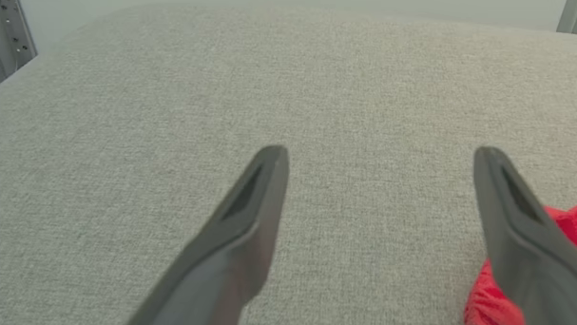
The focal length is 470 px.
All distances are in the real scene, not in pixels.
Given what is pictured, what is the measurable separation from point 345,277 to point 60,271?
0.435 feet

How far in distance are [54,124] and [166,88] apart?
0.244ft

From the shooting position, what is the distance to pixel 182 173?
0.909 feet

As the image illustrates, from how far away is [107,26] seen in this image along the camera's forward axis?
0.463 metres

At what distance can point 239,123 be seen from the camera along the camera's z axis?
311mm

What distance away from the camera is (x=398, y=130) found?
0.298m

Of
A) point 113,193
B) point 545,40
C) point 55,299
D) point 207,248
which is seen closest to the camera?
point 207,248

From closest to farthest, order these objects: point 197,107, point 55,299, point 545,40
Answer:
point 55,299 → point 197,107 → point 545,40

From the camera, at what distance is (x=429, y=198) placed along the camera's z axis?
253 mm

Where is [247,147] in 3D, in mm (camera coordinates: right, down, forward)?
(-24, -9, 292)

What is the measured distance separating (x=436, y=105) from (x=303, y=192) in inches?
5.02

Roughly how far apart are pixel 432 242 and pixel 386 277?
0.105ft

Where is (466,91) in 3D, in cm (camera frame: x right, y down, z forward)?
(13.5, -5.4, 33.3)

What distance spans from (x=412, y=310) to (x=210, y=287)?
153 mm

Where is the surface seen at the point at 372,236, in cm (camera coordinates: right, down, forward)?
(4.4, 3.8, 23.7)

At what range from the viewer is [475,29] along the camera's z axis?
44.7 cm

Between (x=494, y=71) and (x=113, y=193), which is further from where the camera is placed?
(x=494, y=71)

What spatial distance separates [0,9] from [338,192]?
0.840 metres

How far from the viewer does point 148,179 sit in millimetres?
275

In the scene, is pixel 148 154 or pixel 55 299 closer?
pixel 55 299

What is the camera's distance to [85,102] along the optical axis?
344 millimetres

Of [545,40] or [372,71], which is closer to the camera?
[372,71]

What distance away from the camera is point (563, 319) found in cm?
6.2
